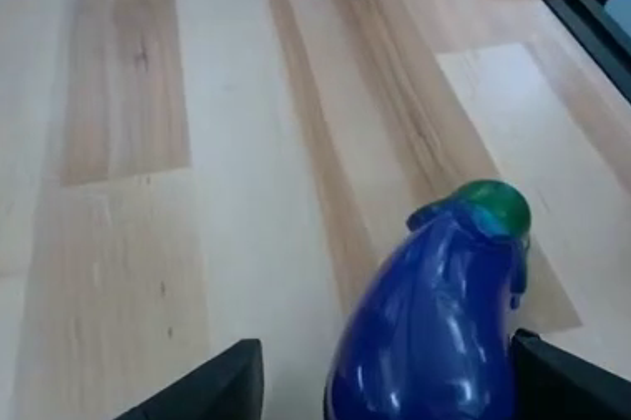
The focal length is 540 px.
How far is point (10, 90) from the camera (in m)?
0.180
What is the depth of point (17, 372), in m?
0.121
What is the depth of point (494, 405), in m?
0.088
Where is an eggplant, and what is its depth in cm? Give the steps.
Location: (430, 374)
Edge pixels: (340, 341), (509, 349)
Apparent size = sqrt((509 - 340)**2 + (349 - 341)**2) = 169 px
True size ~ 3.0 cm
Distance = focal length * true size / apparent size = 540 * 3.0 / 169 = 9.6 cm
